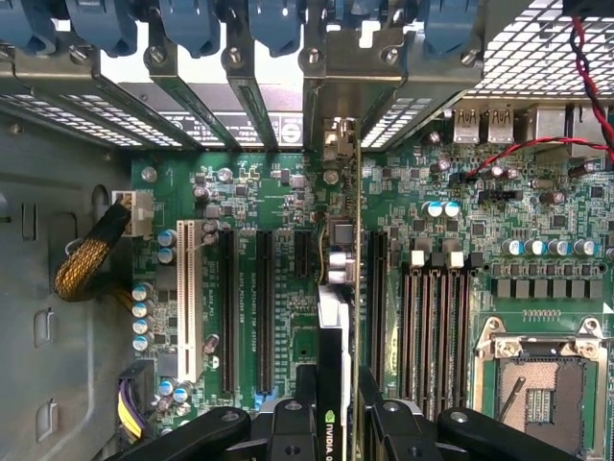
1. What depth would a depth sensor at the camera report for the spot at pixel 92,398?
185 mm
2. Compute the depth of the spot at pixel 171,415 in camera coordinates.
213 mm
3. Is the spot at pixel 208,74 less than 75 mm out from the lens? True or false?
False
